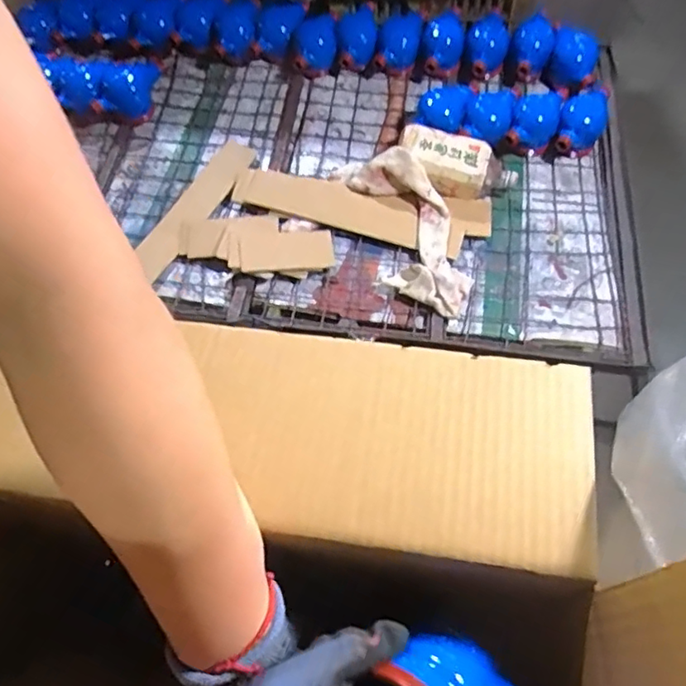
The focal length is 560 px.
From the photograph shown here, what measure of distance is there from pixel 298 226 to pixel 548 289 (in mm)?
429

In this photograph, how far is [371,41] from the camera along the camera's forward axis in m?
1.15

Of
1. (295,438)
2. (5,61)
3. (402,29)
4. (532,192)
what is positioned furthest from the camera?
(402,29)

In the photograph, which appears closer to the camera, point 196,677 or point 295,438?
point 196,677

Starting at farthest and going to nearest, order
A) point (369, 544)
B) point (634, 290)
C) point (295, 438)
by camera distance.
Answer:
point (634, 290) > point (295, 438) > point (369, 544)

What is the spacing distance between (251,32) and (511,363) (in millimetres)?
1082

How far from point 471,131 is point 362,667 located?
3.061 feet

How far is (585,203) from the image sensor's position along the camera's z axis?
1.01 meters

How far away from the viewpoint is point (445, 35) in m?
1.14

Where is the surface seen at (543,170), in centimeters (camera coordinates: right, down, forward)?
(37.3, -32.1, 104.3)

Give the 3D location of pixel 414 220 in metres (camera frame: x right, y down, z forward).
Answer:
(0.124, -0.209, 0.962)

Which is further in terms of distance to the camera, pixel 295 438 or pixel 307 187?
pixel 307 187

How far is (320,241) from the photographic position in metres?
0.95

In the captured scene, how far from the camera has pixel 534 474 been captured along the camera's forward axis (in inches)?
13.08

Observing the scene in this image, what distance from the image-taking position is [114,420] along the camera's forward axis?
9.08 inches

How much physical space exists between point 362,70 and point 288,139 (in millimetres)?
220

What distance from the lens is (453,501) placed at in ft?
1.08

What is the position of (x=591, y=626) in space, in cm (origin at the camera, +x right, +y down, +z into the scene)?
(13.5, 15.4, 30.2)

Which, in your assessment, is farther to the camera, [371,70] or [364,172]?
[371,70]

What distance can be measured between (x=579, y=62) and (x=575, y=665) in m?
1.09

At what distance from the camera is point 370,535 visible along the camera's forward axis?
31.8 centimetres

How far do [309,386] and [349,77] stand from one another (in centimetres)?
99.4

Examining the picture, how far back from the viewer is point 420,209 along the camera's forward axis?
0.95 meters
